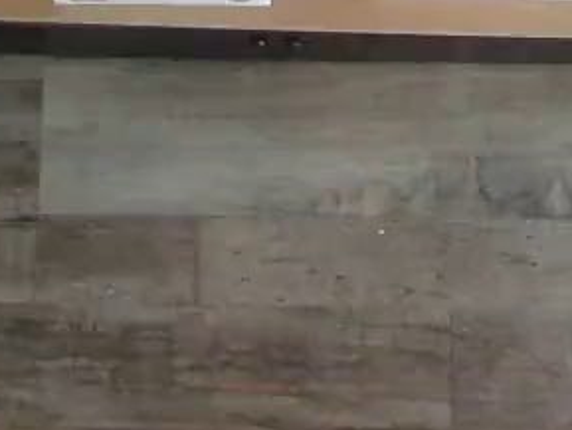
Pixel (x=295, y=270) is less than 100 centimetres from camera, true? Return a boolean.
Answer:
true
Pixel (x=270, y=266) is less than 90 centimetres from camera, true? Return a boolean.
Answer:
true
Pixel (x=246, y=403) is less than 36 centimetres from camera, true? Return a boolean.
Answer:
false
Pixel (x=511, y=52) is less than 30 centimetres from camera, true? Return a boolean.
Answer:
false
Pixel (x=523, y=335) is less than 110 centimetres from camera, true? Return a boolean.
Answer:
true
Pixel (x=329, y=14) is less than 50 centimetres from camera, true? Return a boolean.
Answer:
false
